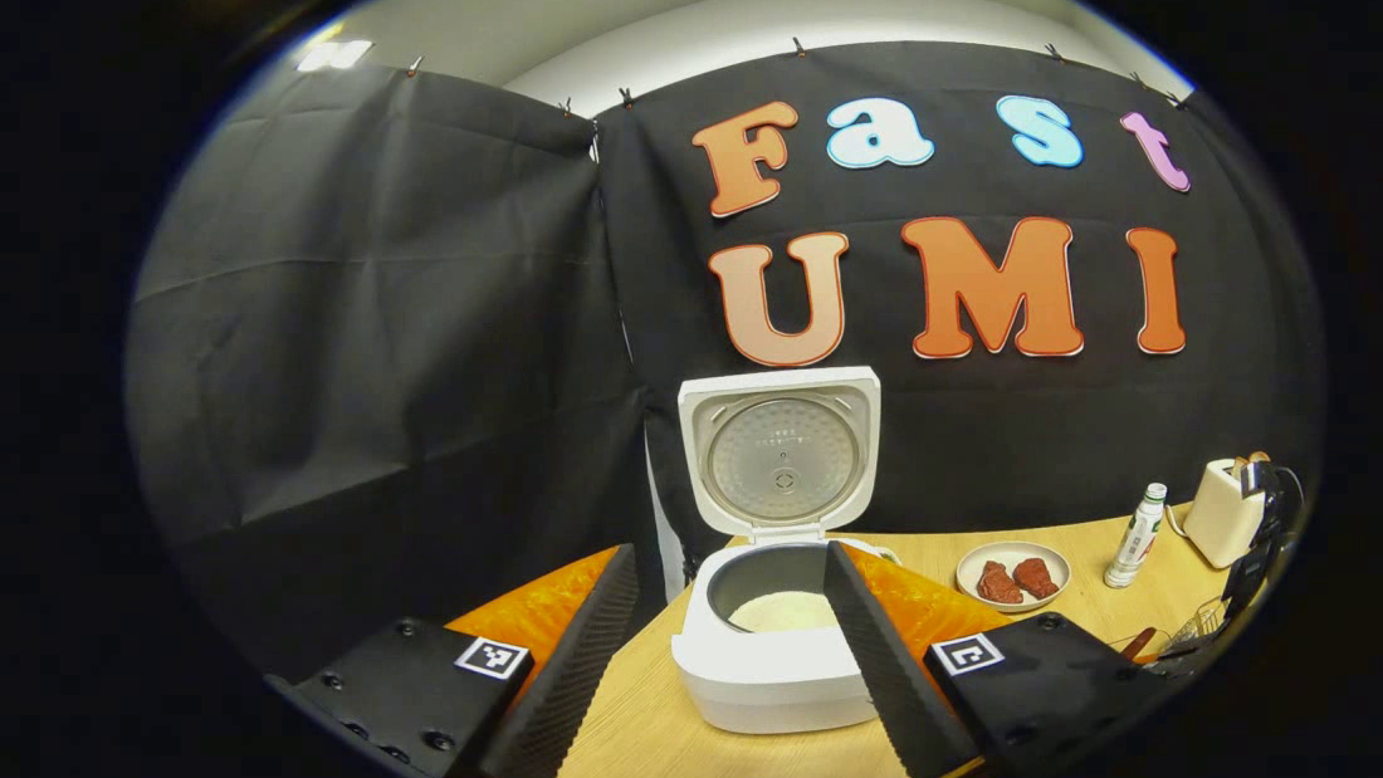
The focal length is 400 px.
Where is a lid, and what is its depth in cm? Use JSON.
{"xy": [777, 425], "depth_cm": 46.4}
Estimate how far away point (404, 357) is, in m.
0.511
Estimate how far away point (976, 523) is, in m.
0.693
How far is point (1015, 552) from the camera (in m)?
0.504
